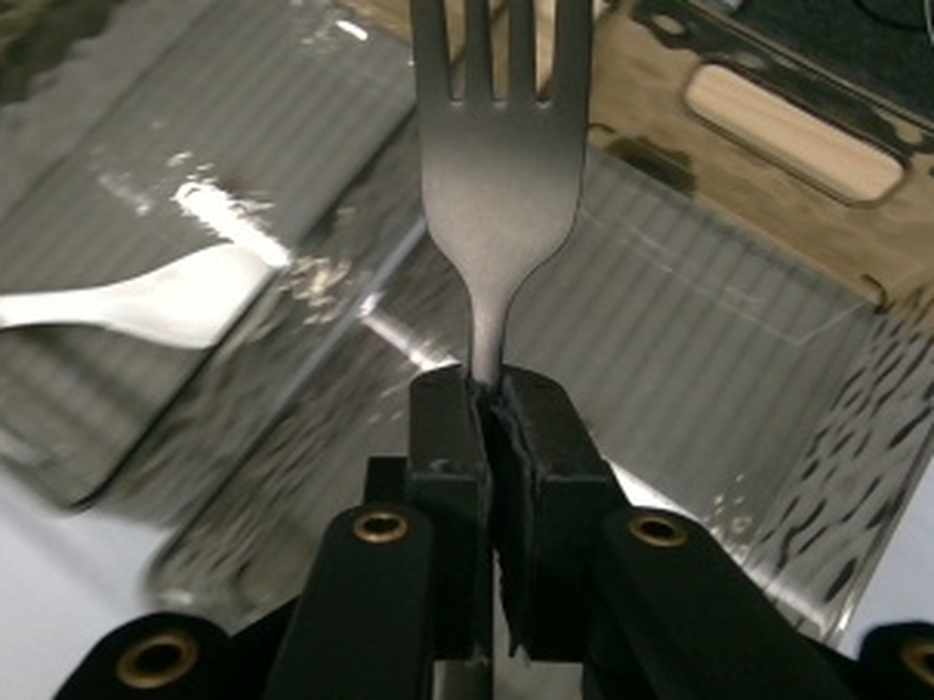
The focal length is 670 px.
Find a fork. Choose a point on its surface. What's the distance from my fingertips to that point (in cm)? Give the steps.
Where the fingertips would meet: pixel (465, 409), depth ≈ 11.2 cm
Fork: pixel (500, 140), depth ≈ 8.5 cm
Ahead = object depth - fingertip depth = 8.5 - 11.2 = -2.7 cm
Right of the fingertips ≈ 0.2 cm
Down from the fingertips ≈ -3.6 cm
Total distance = sqrt(ahead^2 + right^2 + down^2) = sqrt((-2.7)^2 + 0.2^2 + (-3.6)^2) = 4.5 cm
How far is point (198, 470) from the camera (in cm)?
25.6
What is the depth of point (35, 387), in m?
0.268
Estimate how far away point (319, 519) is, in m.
0.251
